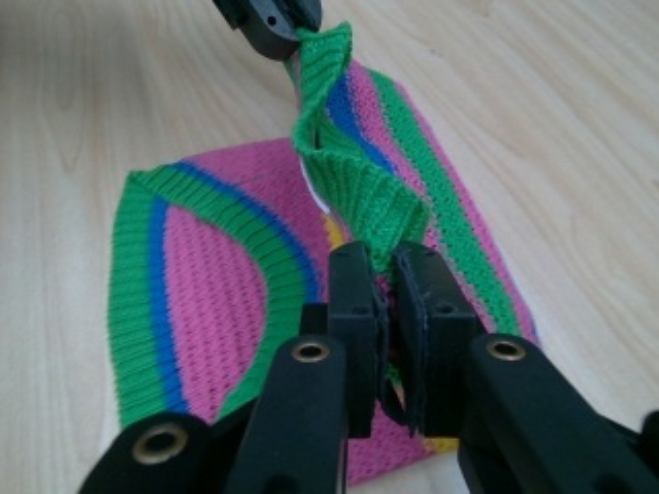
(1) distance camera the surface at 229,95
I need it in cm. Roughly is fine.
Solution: 27 cm
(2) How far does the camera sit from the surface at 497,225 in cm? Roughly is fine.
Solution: 22 cm
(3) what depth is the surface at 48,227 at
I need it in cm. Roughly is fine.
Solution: 21 cm
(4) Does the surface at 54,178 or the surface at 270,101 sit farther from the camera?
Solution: the surface at 270,101
